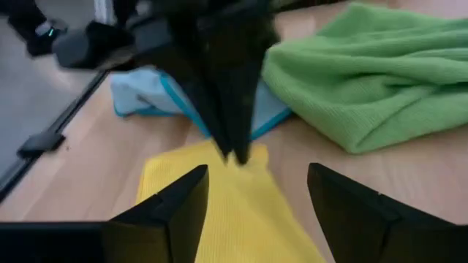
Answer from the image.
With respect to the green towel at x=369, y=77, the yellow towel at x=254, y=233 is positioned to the left in the frame.
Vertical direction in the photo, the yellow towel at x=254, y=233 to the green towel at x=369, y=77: up.
